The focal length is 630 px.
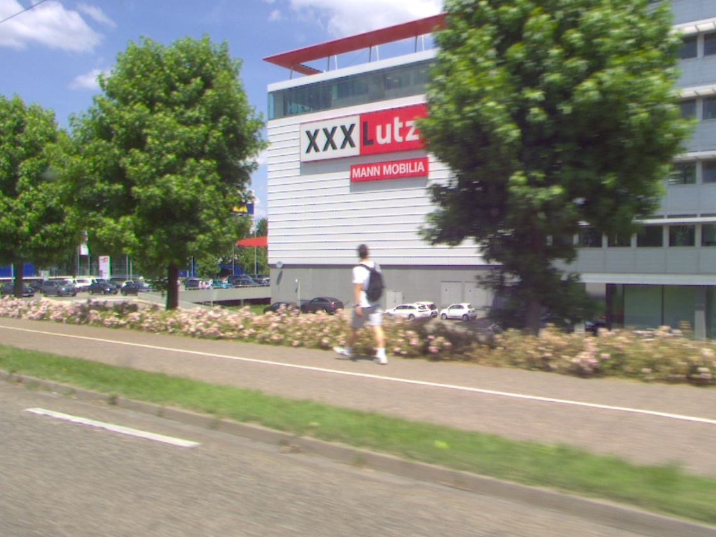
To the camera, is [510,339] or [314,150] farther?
[314,150]

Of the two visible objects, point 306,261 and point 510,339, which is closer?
point 510,339

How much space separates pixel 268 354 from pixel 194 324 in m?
4.55

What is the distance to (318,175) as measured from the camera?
75198mm

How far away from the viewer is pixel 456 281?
2490 inches

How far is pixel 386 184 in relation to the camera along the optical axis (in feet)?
225

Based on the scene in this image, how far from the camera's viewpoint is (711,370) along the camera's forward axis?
6.96 m

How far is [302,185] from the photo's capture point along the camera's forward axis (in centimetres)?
7694

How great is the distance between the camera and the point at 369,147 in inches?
2736

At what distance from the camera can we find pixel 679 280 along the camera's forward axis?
3387 centimetres

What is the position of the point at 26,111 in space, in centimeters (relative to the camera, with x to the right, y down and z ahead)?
(-1295, -599, 2695)

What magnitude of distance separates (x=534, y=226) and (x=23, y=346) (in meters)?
9.73

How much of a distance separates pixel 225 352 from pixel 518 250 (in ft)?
17.9

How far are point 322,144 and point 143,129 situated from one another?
191ft

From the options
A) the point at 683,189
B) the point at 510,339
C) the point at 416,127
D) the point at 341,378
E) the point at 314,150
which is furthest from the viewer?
the point at 314,150

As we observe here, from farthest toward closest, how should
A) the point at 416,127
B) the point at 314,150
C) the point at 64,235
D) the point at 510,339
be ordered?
the point at 314,150, the point at 64,235, the point at 416,127, the point at 510,339

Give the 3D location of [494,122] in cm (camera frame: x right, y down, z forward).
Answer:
(184, -188, 830)

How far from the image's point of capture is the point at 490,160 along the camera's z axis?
8.53 m

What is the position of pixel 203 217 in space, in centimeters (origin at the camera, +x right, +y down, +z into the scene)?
(-390, -125, 1692)

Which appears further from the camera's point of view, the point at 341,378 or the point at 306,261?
the point at 306,261

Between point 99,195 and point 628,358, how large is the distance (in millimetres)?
14391

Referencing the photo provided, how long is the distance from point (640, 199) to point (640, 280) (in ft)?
93.6

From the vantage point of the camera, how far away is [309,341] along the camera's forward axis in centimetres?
1231
